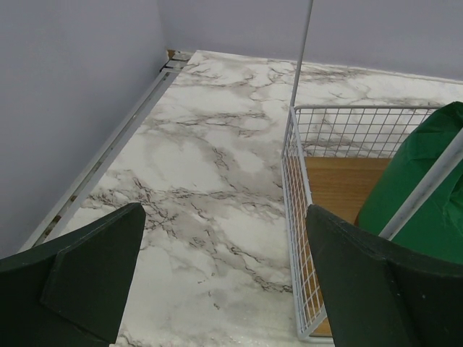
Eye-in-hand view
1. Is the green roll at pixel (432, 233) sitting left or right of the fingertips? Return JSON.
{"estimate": "right"}
